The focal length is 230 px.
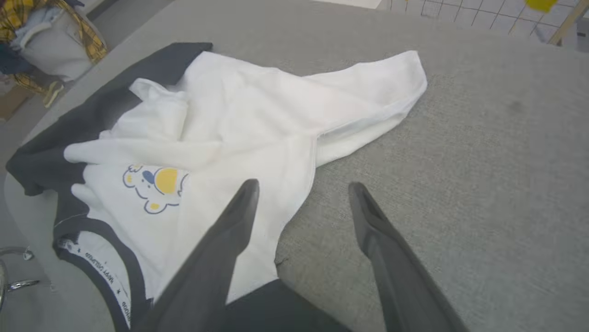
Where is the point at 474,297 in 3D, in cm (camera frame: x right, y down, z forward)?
(10.8, 8.0, 13.4)

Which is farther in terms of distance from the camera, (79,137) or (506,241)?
(79,137)

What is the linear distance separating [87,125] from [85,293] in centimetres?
18.2

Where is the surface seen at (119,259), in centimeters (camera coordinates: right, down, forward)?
(-15.7, 8.4, 19.8)

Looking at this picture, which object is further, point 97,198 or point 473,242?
point 97,198

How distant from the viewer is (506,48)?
0.714ft

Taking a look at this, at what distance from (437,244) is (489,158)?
0.079 m

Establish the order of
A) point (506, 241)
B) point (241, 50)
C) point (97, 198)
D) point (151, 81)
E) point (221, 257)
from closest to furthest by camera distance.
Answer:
point (221, 257) → point (506, 241) → point (97, 198) → point (151, 81) → point (241, 50)

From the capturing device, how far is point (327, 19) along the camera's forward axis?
0.285 m

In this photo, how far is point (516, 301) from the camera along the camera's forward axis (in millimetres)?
128

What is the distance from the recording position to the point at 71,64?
1027 millimetres

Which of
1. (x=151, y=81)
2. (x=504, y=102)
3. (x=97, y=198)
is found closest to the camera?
(x=504, y=102)

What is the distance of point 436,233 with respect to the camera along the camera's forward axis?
0.152 meters

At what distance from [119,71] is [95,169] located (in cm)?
18.7

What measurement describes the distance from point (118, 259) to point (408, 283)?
0.787 feet

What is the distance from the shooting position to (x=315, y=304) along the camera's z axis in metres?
0.149

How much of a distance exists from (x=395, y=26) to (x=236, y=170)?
0.242 metres

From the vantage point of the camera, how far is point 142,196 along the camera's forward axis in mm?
190

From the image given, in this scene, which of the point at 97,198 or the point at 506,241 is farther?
the point at 97,198

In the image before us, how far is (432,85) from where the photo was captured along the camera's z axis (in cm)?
20.5

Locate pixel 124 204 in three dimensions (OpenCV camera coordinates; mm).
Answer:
(-147, 34, 192)

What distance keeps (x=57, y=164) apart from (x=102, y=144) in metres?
0.070

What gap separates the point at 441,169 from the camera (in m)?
0.170
